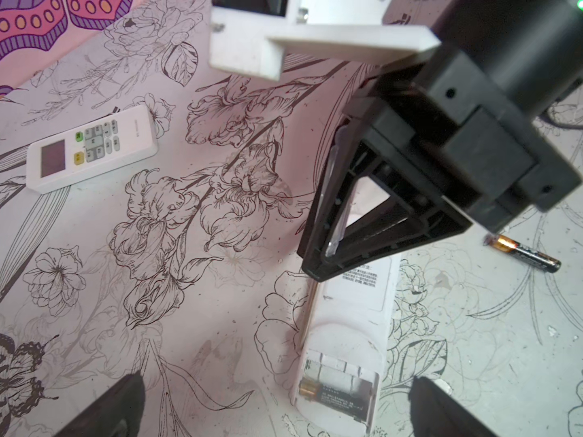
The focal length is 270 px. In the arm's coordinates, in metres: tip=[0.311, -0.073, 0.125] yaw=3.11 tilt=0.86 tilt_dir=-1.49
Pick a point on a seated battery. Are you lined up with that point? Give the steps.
Seated battery: pixel (330, 393)
Where the gripper would land if lowered vertically: (292, 374)
Error right in the picture ≈ 0.026 m
Error up in the picture ≈ -0.010 m
Picture right, in the arm's axes = (cos(yaw), sin(yaw)) = (cos(3.11), sin(3.11)) = (-1.000, 0.032)
Picture up, in the arm's axes = (-sin(yaw), cos(yaw)) = (-0.032, -1.000)
Move = error right × picture right + error up × picture up = 0.026 × (-1.000, 0.032) + (-0.010) × (-0.032, -1.000) = (-0.026, 0.011) m
Goal = tip + move = (0.311, -0.073) + (-0.026, 0.011) = (0.285, -0.062) m
Distance to move = √((-0.026)² + 0.011²) = 0.028 m
Lined up (within 0.02 m)? 0.028 ≥ 0.02, so no
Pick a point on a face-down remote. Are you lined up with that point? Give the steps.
Face-down remote: pixel (346, 336)
Where the gripper would land if lowered vertically: (292, 374)
Error right in the picture ≈ 0.039 m
Error up in the picture ≈ 0.022 m
Picture right, in the arm's axes = (cos(yaw), sin(yaw)) = (cos(3.11), sin(3.11)) = (-1.000, 0.032)
Picture up, in the arm's axes = (-sin(yaw), cos(yaw)) = (-0.032, -1.000)
Move = error right × picture right + error up × picture up = 0.039 × (-1.000, 0.032) + 0.022 × (-0.032, -1.000) = (-0.040, -0.021) m
Goal = tip + move = (0.311, -0.073) + (-0.040, -0.021) = (0.271, -0.094) m
Distance to move = √((-0.040)² + (-0.021)²) = 0.045 m
Lined up (within 0.02 m)? 0.045 ≥ 0.02, so no
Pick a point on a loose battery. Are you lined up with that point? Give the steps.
Loose battery: pixel (523, 253)
Where the gripper would land if lowered vertically: (292, 374)
Error right in the picture ≈ 0.177 m
Error up in the picture ≈ 0.076 m
Picture right, in the arm's axes = (cos(yaw), sin(yaw)) = (cos(3.11), sin(3.11)) = (-1.000, 0.032)
Picture up, in the arm's axes = (-sin(yaw), cos(yaw)) = (-0.032, -1.000)
Move = error right × picture right + error up × picture up = 0.177 × (-1.000, 0.032) + 0.076 × (-0.032, -1.000) = (-0.179, -0.070) m
Goal = tip + move = (0.311, -0.073) + (-0.179, -0.070) = (0.132, -0.143) m
Distance to move = √((-0.179)² + (-0.070)²) = 0.192 m
Lined up (within 0.02 m)? 0.192 ≥ 0.02, so no
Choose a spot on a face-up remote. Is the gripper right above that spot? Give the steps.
Face-up remote: pixel (92, 147)
Where the gripper would land if lowered vertically: (292, 374)
Error right in the picture ≈ -0.190 m
Error up in the picture ≈ 0.194 m
Picture right, in the arm's axes = (cos(yaw), sin(yaw)) = (cos(3.11), sin(3.11)) = (-1.000, 0.032)
Picture up, in the arm's axes = (-sin(yaw), cos(yaw)) = (-0.032, -1.000)
Move = error right × picture right + error up × picture up = -0.190 × (-1.000, 0.032) + 0.194 × (-0.032, -1.000) = (0.184, -0.200) m
Goal = tip + move = (0.311, -0.073) + (0.184, -0.200) = (0.495, -0.273) m
Distance to move = √(0.184² + (-0.200)²) = 0.272 m
Lined up (within 0.02 m)? 0.272 ≥ 0.02, so no
